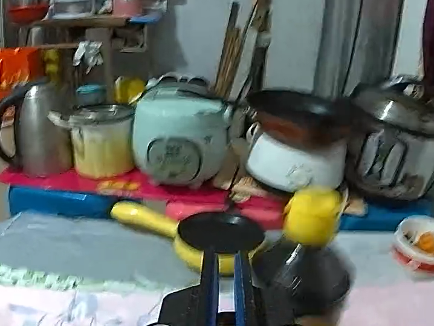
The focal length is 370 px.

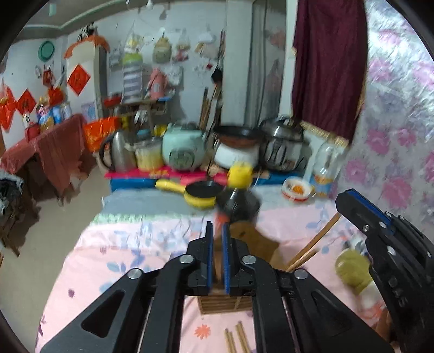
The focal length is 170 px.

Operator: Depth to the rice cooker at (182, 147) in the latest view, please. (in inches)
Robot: The distance from the camera to the rice cooker at (182, 147) in the latest view comes out to 28.6 inches.
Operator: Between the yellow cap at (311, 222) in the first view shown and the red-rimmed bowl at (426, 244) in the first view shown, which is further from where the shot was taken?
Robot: Of the red-rimmed bowl at (426, 244) in the first view shown and the yellow cap at (311, 222) in the first view shown, the camera is farther from the red-rimmed bowl.
